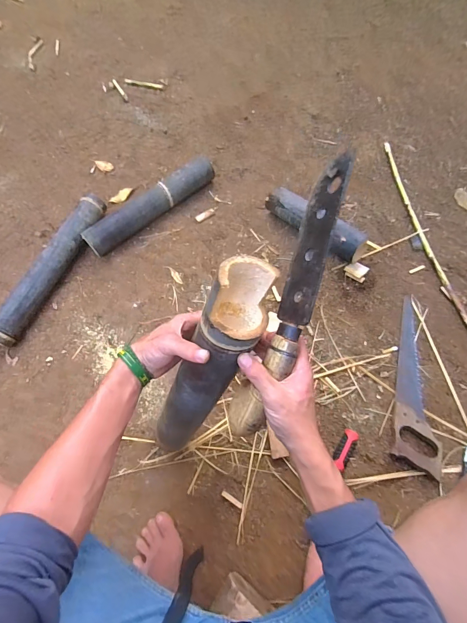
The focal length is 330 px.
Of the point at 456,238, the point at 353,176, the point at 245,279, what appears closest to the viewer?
the point at 245,279

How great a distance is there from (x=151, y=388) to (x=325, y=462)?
0.548 metres

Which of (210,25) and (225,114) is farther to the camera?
(210,25)

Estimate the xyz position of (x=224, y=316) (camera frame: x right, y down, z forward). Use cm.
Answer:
(-1.1, 0.7, 41.8)

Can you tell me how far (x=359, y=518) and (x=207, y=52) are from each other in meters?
1.847

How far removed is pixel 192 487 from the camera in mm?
712

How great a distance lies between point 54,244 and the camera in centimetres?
92.9

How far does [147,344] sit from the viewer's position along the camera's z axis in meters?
0.432

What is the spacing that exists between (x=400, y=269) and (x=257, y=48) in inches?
50.71

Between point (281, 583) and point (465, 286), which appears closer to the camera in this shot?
point (281, 583)

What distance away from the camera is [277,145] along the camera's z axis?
1.193 metres

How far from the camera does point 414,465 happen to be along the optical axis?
0.657 meters

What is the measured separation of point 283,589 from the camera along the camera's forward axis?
0.633 metres

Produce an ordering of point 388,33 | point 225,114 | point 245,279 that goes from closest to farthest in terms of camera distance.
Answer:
point 245,279, point 225,114, point 388,33

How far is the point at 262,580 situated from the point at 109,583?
0.360 meters

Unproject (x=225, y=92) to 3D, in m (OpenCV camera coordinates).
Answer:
(-0.033, -0.909, 1.369)

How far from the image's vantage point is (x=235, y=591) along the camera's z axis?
1.774ft

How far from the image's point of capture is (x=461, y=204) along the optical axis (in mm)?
1017

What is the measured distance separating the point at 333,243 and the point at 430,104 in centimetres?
86.4

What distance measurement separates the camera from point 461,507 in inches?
14.16

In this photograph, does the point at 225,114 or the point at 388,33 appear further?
the point at 388,33

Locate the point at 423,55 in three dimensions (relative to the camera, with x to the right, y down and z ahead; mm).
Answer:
(832, -1118, 1445)

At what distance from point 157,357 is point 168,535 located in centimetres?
44.1
